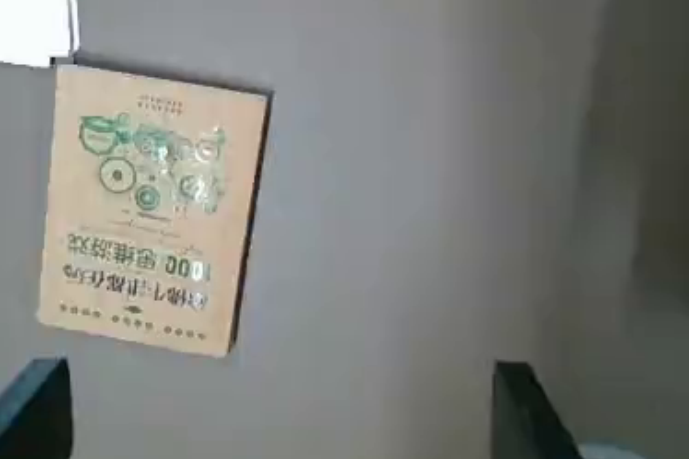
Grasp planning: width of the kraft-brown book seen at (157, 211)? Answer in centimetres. It measures about 17.3 cm.
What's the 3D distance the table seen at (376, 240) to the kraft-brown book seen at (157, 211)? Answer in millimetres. They're about 184 mm apart.
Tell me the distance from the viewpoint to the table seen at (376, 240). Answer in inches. It's about 23.7 in away.
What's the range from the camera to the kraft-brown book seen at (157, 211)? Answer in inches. Somewhere near 23.3 in.
